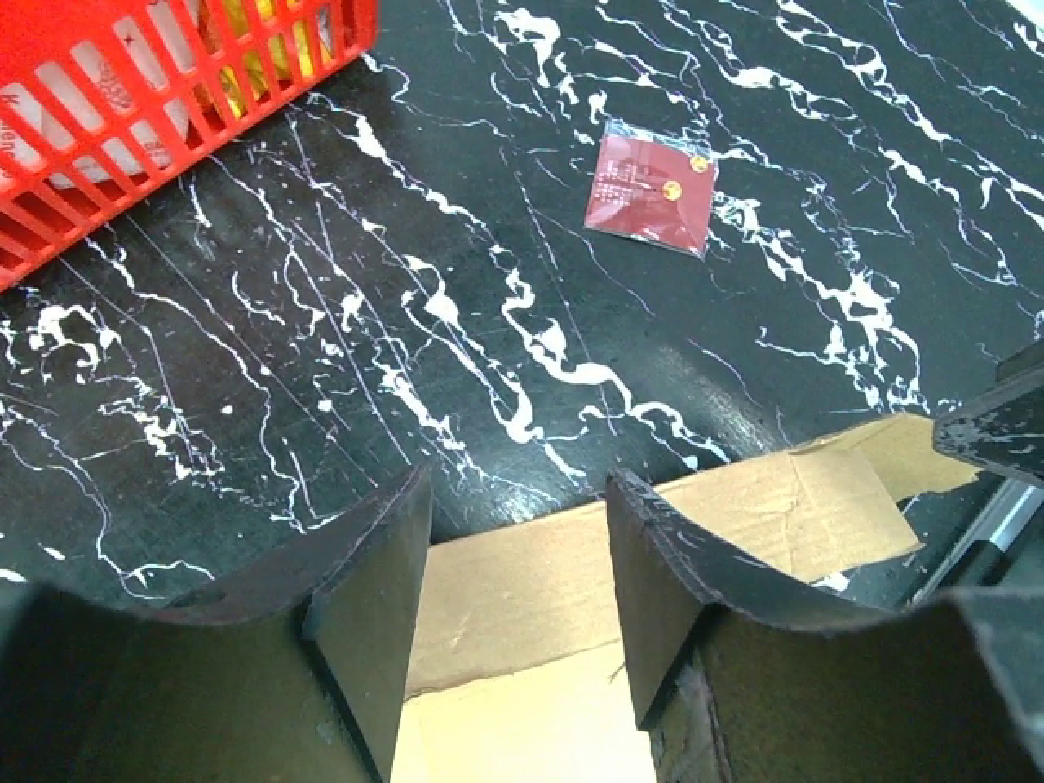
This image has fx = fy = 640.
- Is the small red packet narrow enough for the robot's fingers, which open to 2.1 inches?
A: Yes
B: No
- B
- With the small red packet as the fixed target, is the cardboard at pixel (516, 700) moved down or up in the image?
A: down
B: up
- B
